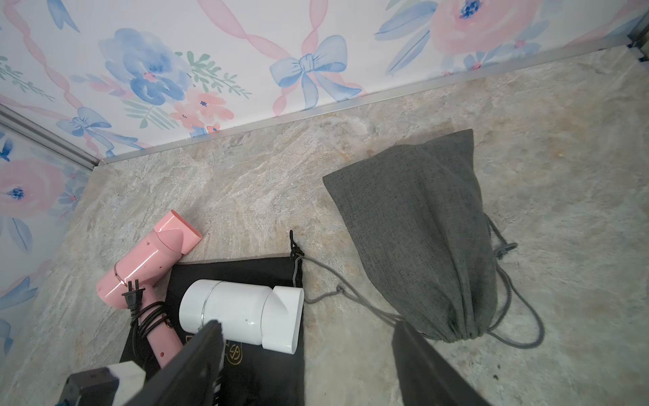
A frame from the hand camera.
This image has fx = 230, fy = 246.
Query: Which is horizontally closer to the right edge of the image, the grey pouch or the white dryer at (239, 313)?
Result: The grey pouch.
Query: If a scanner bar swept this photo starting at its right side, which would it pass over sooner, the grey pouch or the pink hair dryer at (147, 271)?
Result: The grey pouch.
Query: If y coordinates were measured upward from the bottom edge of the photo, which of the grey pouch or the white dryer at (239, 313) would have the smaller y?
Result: The white dryer.
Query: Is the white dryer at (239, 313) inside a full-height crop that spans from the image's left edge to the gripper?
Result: Yes.
